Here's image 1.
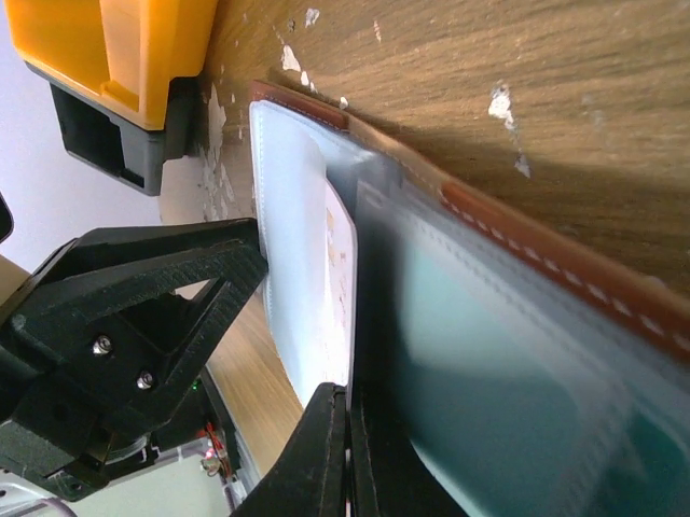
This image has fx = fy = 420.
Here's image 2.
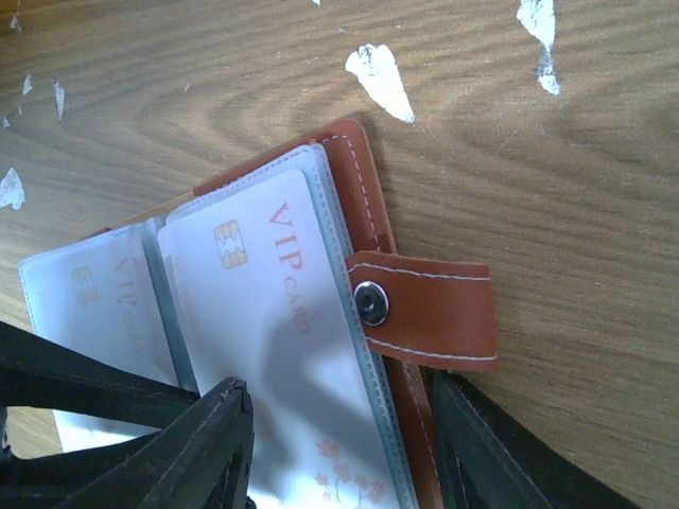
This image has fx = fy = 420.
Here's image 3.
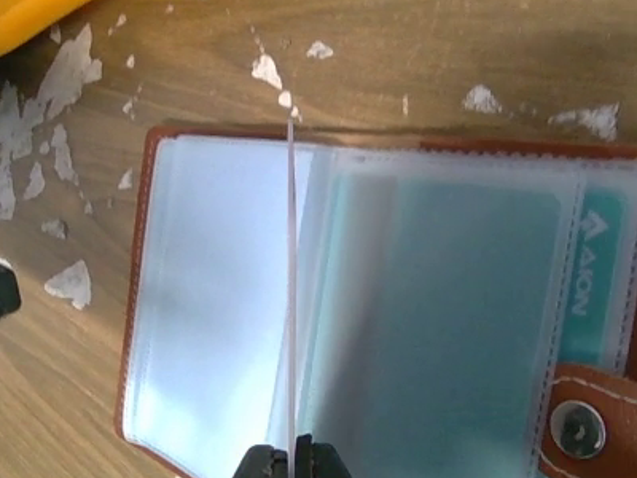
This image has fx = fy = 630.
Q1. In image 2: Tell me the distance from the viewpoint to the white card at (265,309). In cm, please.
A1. 10

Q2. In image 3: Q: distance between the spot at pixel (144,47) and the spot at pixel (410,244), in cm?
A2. 13

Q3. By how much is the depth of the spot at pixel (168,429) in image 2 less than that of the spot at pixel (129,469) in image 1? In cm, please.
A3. 34

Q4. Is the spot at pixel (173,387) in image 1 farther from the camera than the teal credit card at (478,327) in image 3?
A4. Yes.

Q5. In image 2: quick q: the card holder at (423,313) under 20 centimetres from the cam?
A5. Yes.

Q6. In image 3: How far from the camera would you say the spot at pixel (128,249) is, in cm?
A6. 21

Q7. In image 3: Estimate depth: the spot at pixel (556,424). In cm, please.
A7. 11

